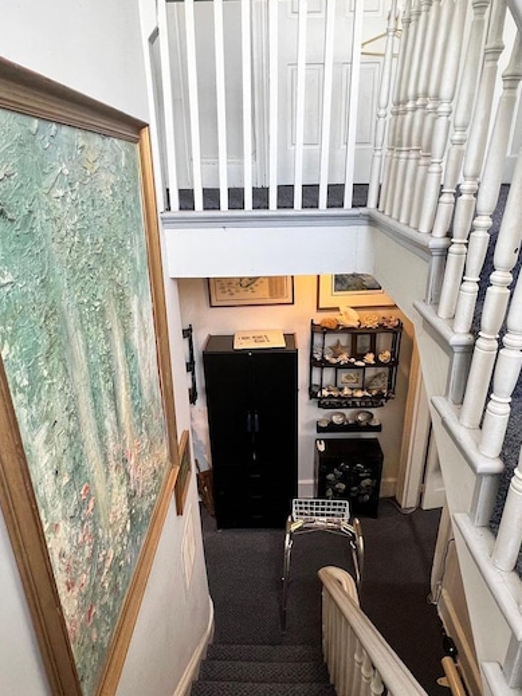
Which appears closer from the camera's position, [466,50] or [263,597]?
[466,50]

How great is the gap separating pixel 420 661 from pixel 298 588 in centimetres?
96

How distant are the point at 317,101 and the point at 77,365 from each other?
8.57 feet

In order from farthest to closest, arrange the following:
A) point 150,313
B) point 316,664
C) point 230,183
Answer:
point 230,183 → point 316,664 → point 150,313

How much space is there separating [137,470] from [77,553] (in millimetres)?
431

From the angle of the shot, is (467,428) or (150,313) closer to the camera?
(467,428)

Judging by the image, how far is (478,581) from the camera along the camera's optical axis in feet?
3.34

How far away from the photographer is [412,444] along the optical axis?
4241mm

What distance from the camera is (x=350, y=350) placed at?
405cm

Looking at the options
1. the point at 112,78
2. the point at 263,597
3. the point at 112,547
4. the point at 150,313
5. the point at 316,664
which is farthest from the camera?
the point at 263,597

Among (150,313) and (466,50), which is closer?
(466,50)

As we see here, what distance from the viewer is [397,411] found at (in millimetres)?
4313

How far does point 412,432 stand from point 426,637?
1567 millimetres

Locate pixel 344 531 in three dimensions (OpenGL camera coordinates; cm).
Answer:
(53, -116, -308)

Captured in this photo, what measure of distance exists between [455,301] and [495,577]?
65cm

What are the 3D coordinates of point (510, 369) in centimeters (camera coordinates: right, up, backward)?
(48, -4, -93)

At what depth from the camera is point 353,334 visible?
3971 millimetres

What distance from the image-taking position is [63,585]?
812 millimetres

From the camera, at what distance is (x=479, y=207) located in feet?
3.51

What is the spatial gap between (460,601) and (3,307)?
11.1ft

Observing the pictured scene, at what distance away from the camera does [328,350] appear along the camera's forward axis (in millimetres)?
4054

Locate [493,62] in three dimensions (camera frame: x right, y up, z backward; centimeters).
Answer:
(49, 60, -105)

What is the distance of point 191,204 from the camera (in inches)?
85.9
